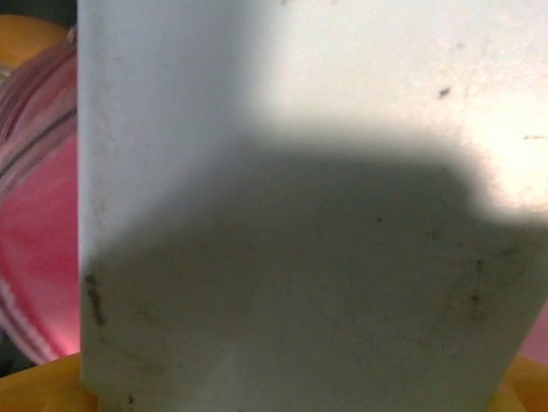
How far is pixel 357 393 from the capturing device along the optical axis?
6.6 cm

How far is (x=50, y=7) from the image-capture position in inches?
25.83

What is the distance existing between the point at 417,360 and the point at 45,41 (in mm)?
834

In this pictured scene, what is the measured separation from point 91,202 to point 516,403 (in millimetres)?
66

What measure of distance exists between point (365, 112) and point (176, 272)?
0.033 meters

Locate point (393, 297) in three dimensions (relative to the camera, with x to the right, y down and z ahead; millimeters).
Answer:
(16, 12, 62)

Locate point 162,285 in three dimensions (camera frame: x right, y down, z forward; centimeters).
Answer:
(-1.6, 1.1, 6.2)

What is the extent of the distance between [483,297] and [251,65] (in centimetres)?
4.3

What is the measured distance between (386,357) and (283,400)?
17 mm

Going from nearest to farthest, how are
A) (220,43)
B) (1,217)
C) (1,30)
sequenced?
(220,43), (1,217), (1,30)

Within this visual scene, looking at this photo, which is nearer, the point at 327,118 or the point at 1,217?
the point at 327,118

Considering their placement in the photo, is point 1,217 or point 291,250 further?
point 1,217

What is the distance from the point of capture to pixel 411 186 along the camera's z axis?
0.192 ft

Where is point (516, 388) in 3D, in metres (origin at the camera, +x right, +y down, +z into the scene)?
(0.037, 0.028, 0.070)

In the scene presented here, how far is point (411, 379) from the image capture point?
6.4 centimetres

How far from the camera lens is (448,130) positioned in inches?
2.23

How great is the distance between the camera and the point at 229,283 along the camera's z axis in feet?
0.203

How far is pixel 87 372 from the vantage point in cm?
6.7

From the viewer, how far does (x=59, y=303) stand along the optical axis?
0.602ft

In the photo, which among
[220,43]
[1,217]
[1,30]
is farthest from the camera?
[1,30]

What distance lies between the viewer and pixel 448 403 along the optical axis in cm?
6.5

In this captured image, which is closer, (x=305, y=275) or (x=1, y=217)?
(x=305, y=275)
